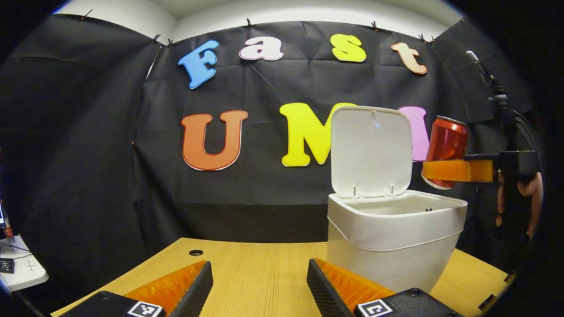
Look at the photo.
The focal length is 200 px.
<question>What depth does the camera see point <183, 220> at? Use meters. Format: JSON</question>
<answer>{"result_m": 0.718}</answer>
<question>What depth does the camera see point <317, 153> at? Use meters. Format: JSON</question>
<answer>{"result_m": 0.751}</answer>
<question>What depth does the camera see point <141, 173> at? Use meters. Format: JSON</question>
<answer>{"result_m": 0.704}</answer>
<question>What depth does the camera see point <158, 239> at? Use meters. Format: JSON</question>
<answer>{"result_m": 0.690}</answer>
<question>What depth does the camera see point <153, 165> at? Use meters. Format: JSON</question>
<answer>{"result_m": 0.717}</answer>
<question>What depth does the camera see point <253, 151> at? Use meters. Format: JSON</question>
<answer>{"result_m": 0.762}</answer>
